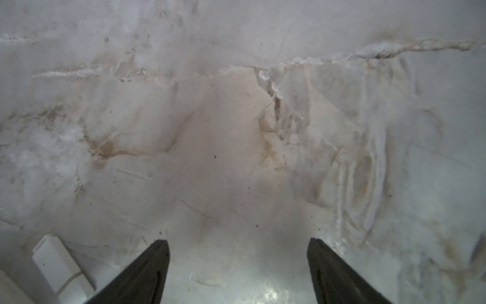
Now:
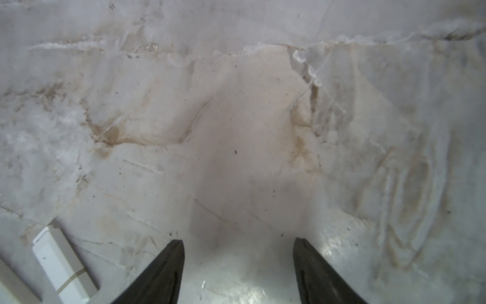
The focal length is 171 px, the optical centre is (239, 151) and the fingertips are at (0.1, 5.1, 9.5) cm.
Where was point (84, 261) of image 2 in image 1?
[80, 264]
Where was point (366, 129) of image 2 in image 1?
[320, 132]
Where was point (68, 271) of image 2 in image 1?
[66, 275]
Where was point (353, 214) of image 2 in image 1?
[315, 203]
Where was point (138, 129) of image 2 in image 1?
[130, 141]
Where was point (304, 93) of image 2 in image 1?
[269, 105]
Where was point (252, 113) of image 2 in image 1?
[227, 123]
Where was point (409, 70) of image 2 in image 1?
[350, 83]
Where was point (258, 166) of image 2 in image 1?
[234, 167]
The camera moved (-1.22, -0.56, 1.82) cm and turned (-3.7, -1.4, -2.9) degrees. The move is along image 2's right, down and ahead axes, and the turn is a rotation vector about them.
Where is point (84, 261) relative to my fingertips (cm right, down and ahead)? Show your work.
Same point in image 1: (80, 264)
Lens distortion: small
With the camera's turn undone = (80, 264) rotated by (3.7, 1.4, 2.9) degrees = (88, 239)
Parallax in y = 239 - 261 = -22 px
Pixels from centre = 239 - 151 = 88 px
Depth = (focal length · move down - pixels from centre · move ahead) / parallax = (171 · (-0.56) - 88 · 1.82) / (-22) = (-95.76 - 160.16) / (-22) = -255.92 / (-22) = 11.6 cm
Right of the camera ≈ -10.6 cm
Down from the camera ≈ 7.0 cm
From the fingertips = (right, down, depth) - fingertips = (-10.6, 7.0, 11.6) - (0.1, 5.1, 9.5) = (-10.7, 1.9, 2.1) cm
Between the fingers? no
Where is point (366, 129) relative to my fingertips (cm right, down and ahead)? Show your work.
Same point in image 1: (320, 132)
Lens distortion: small
With the camera's turn undone = (320, 132) rotated by (3.7, 1.4, 2.9) degrees = (327, 125)
Parallax in x = 327 - 366 = -39 px
Pixels from centre = 327 - 239 = 88 px
Depth = (focal length · move right - pixels from centre · move ahead) / parallax = (171 · (-1.22) - 88 · 1.82) / (-39) = (-208.62 - 160.16) / (-39) = -368.78 / (-39) = 9.5 cm
Right of the camera = (x - centre x) · depth / focal length = (366 - 239) · 9.5 / 171 = 7.1 cm
Down from the camera = (y - centre y) · depth / focal length = (129 - 151) · 9.5 / 171 = -1.2 cm
From the fingertips = (right, down, depth) - fingertips = (7.1, -1.2, 9.5) - (0.1, 5.1, 9.5) = (7.0, -6.3, 0.0) cm
Between the fingers? no
